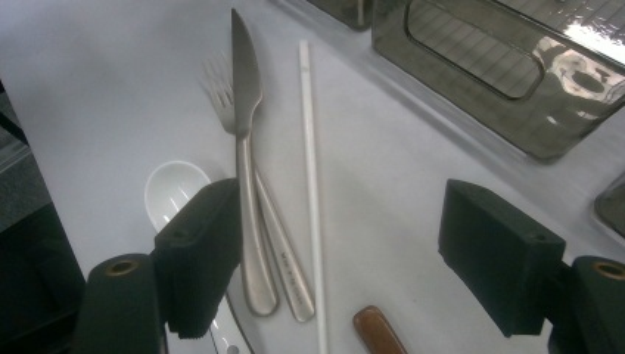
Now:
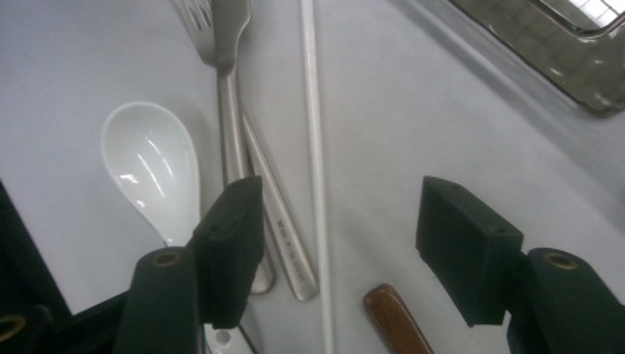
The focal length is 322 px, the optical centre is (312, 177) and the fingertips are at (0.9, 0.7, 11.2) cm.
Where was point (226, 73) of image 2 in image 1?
[242, 137]
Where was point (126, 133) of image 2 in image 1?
[164, 184]
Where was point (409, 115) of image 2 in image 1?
[388, 167]
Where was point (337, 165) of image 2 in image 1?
[330, 208]
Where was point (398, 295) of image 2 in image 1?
[383, 315]
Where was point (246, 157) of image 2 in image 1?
[257, 203]
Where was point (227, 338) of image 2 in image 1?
[236, 352]
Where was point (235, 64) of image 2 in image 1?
[249, 131]
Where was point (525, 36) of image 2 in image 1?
[477, 103]
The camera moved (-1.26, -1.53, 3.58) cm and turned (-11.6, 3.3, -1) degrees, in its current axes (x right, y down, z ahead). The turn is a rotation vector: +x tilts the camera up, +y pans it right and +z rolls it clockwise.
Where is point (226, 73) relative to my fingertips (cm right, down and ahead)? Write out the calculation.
In image 1: (242, 137)
Lens distortion: small
With the camera's turn undone = (242, 137) rotated by (11.6, -3.3, 1) degrees = (220, 65)
Disparity in y = 65 - 73 = -8 px, too small to triangulate
Estimated depth: about 16.3 cm
Right of the camera = (x - centre x) * depth / focal length = (226 - 312) * 16.3 / 322 = -4.4 cm
Down from the camera = (y - centre y) * depth / focal length = (73 - 177) * 16.3 / 322 = -5.3 cm
From the fingertips = (right, down, depth) - fingertips = (-4.4, -5.3, 16.3) - (0.9, 0.7, 11.2) = (-5.3, -6.0, 5.1) cm
Is that point where the fingertips would close? no
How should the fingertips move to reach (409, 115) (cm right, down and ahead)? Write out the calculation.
In image 1: (388, 167)
Lens distortion: small
With the camera's turn undone = (388, 167) rotated by (11.6, -3.3, 1) degrees = (371, 102)
Disparity in x = 371 - 409 = -38 px
Pixels from centre = 371 - 312 = 59 px
Depth = (focal length * move right - pixels from centre * move ahead) / disparity = (322 * (-1.26) - 59 * 3.58) / (-38) = (-405.72 - 211.22) / (-38) = -616.94 / (-38) = 16.2 cm
Right of the camera = (x - centre x) * depth / focal length = (409 - 312) * 16.2 / 322 = 4.9 cm
Down from the camera = (y - centre y) * depth / focal length = (115 - 177) * 16.2 / 322 = -3.1 cm
From the fingertips = (right, down, depth) - fingertips = (4.9, -3.1, 16.2) - (0.9, 0.7, 11.2) = (4.0, -3.8, 5.0) cm
Is that point where the fingertips would close? no
